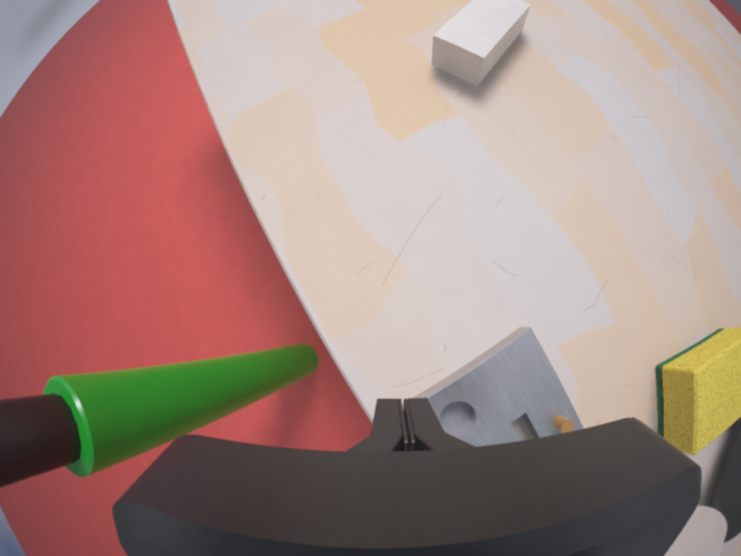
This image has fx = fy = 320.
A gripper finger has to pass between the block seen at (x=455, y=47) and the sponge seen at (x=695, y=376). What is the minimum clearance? Approx. 21.7 cm
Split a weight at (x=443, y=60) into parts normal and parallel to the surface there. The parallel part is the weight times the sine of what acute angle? Approx. 90 deg
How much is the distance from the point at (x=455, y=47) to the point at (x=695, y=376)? Approx. 23.8 cm
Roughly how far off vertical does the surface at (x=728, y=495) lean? Approx. 90 deg
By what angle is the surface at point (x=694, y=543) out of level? Approx. 90 deg
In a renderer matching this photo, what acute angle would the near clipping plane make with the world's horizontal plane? Approx. 10 deg
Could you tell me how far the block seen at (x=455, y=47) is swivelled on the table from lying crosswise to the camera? Approx. 54 deg
